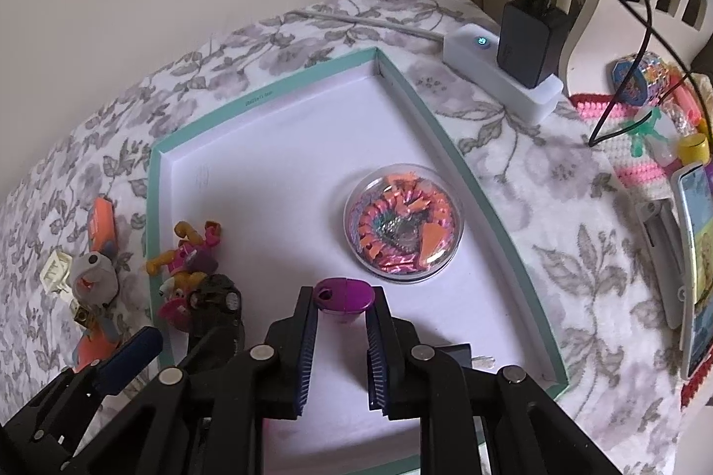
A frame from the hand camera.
<question>Is less or more of the black charger found on the photo's left half than on its right half?
a. less
b. more</question>
<answer>a</answer>
<question>If a cloth were dragged sideways across the view toward the right, which would be the final one it met, the black charger or the purple lighter?
a. the purple lighter
b. the black charger</question>
<answer>b</answer>
<question>If you slide a card upward over the picture from the bottom, which of the black charger or the purple lighter disappears sooner?
a. the black charger
b. the purple lighter</question>
<answer>b</answer>
